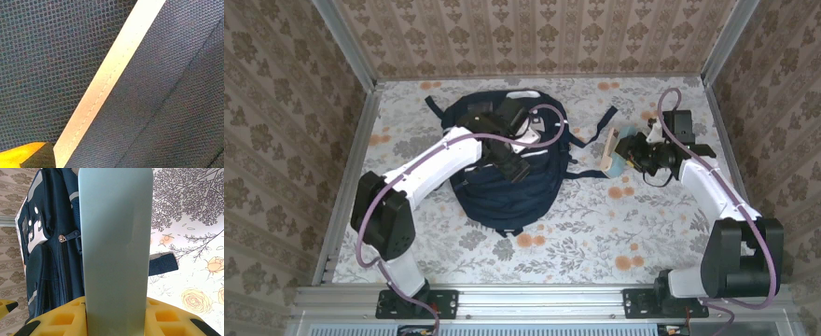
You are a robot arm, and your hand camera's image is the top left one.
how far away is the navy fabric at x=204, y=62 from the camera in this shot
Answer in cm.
9.9 cm.

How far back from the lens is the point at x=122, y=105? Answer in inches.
4.4 in.

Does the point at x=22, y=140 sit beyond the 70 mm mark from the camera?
Yes.

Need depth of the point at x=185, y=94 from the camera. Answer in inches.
4.1 in.

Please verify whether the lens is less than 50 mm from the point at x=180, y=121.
No.

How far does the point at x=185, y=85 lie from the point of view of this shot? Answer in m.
0.104 m.

